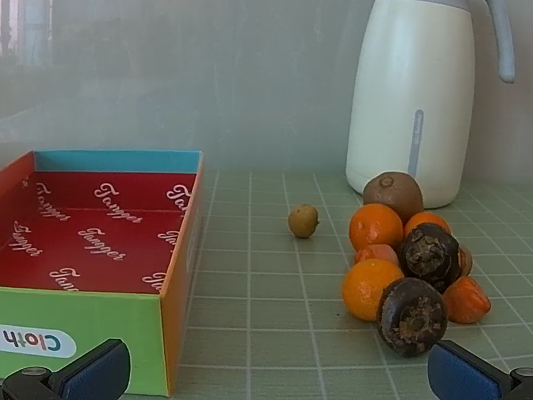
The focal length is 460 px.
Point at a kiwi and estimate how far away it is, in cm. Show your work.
Location: (392, 189)
Edge pixels: (369, 182), (422, 205)
Span in pixels = √((422 - 369)² + (205 - 182)²) = 58 px
Real span ≈ 4.7 cm
Distance = focal length · real span / span in pixels = 460 · 4.7 / 58 = 37.3 cm
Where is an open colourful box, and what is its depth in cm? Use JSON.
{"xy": [37, 301], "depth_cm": 17.1}
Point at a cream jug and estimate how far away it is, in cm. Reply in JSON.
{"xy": [413, 87], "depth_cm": 40.3}
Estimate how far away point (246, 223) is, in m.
0.396
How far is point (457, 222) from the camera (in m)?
0.426
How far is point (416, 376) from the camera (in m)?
0.225
